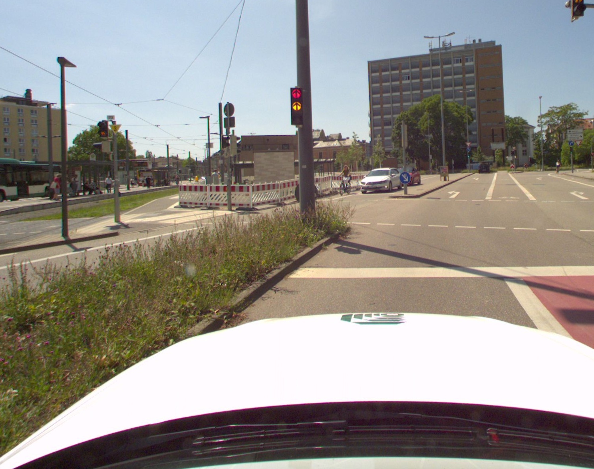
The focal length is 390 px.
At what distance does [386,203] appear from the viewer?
1554cm

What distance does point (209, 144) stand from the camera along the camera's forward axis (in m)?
22.5

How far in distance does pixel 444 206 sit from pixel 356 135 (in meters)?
32.8

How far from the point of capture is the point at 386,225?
9958mm

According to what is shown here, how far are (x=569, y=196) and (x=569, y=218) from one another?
7.68 metres

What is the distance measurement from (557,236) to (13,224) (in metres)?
18.8

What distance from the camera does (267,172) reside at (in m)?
26.9

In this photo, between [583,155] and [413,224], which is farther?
[583,155]

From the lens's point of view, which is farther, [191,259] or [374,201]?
[374,201]

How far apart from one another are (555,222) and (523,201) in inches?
230

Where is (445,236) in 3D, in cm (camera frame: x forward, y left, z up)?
(813, -327, -7)

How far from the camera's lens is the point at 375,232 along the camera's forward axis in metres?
8.95

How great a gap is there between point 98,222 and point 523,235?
14.7 metres

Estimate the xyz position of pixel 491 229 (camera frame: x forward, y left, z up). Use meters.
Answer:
(8.68, -4.65, 0.06)

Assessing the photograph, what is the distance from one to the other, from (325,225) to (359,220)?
2792 mm

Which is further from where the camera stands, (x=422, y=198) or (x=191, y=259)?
(x=422, y=198)

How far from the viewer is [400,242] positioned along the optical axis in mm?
7766

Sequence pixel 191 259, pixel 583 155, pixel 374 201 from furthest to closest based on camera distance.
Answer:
pixel 583 155, pixel 374 201, pixel 191 259

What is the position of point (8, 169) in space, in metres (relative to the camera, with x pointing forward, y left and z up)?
(31.54, 20.12, 4.91)

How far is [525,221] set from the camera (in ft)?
30.8

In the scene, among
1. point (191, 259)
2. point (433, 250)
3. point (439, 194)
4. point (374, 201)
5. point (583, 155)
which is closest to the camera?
point (191, 259)

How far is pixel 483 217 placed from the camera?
10.6m

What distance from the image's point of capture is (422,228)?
9.21m
